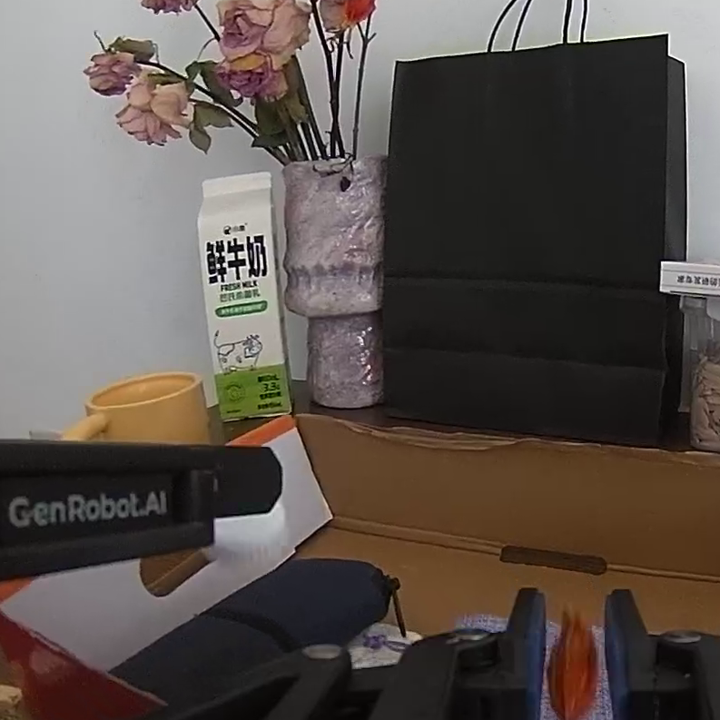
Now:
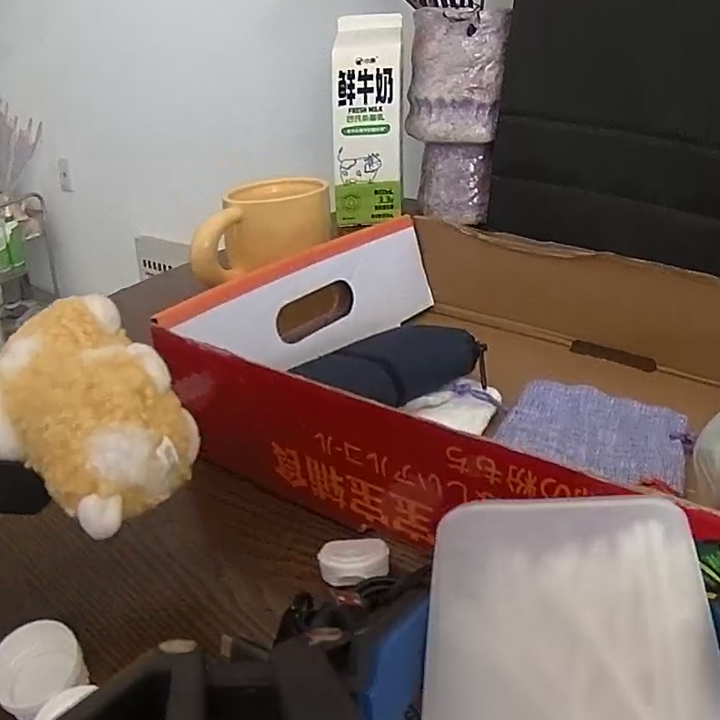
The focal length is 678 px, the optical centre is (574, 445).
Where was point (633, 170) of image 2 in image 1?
[540, 324]
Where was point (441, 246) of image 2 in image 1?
[332, 449]
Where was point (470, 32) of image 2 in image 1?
[344, 186]
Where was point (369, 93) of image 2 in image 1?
[241, 266]
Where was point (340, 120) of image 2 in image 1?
[212, 299]
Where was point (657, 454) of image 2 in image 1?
hidden
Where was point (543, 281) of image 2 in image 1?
[457, 480]
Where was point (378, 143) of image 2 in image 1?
[256, 322]
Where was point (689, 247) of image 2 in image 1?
[615, 404]
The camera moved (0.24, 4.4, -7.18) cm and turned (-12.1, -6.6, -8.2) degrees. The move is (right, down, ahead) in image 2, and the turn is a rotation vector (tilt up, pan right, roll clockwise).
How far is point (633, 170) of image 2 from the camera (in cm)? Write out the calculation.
Same point in image 1: (540, 324)
Lens distortion: too large to triangulate
Depth: about 58.2 cm
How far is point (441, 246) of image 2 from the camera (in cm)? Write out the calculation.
Same point in image 1: (332, 449)
Lens distortion: too large to triangulate
Depth: about 45.5 cm
